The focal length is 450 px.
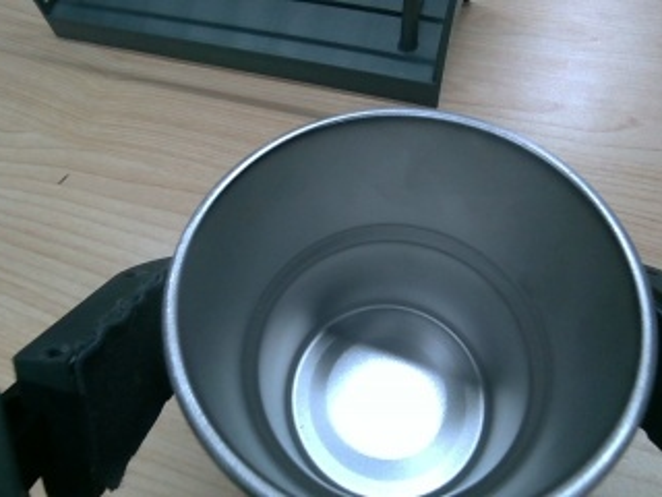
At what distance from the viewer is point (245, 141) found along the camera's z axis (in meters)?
0.210

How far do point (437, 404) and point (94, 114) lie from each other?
0.707 ft

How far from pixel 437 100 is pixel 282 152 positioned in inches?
5.97

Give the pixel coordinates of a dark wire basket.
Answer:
(269, 36)

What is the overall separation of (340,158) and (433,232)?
0.089 feet

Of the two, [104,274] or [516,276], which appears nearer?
[516,276]

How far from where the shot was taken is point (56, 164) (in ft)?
0.700

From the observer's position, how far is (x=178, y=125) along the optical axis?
220mm

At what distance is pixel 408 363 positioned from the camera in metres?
0.122

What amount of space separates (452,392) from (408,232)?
0.045 meters

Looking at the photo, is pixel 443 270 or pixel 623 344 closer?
pixel 623 344

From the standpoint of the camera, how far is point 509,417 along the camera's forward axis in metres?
0.094

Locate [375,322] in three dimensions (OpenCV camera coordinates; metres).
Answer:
(0.013, 0.020, 0.125)

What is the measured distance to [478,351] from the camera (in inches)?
4.25

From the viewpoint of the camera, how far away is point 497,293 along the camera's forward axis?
0.096 metres

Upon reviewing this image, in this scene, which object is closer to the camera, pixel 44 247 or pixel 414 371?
pixel 414 371

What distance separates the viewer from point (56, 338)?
0.208ft

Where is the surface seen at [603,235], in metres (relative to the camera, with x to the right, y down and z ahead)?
(0.042, -0.002, 0.068)
